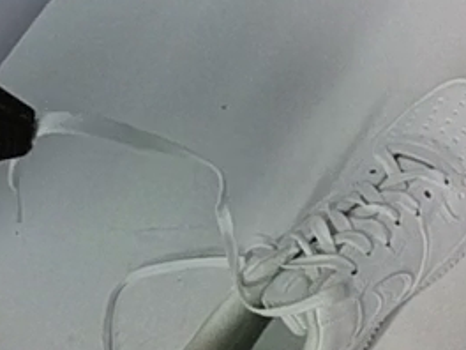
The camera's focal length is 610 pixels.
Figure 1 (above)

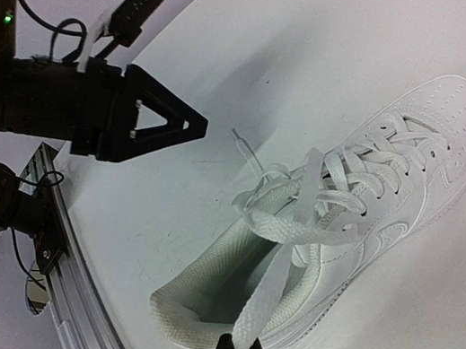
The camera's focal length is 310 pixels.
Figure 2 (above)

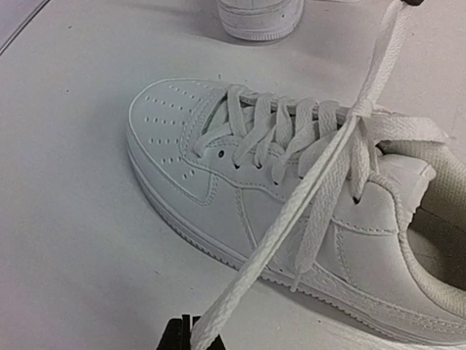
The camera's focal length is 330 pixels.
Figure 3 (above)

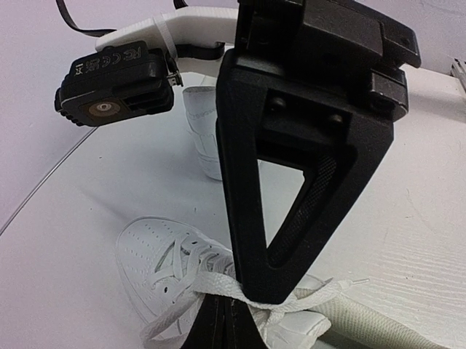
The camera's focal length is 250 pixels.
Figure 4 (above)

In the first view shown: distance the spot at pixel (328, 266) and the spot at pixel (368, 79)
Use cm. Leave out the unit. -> 21
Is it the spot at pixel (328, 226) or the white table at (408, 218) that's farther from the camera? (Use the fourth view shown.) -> white table at (408, 218)
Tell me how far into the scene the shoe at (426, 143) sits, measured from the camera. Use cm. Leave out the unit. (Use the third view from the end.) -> 15
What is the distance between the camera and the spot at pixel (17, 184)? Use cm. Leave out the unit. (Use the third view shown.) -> 27
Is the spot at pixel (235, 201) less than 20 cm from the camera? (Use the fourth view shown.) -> yes
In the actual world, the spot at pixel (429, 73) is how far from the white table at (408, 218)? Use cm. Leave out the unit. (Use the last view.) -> 40
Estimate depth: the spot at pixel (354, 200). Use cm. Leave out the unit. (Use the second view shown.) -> 14
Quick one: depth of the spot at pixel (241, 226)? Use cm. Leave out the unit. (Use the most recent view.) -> 8
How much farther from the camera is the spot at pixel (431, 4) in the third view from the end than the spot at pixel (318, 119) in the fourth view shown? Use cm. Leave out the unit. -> 21
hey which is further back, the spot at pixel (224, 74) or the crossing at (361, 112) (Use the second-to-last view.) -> spot at pixel (224, 74)
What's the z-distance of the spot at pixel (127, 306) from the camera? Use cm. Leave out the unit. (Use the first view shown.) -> 47
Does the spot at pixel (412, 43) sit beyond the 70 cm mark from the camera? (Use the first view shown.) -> no
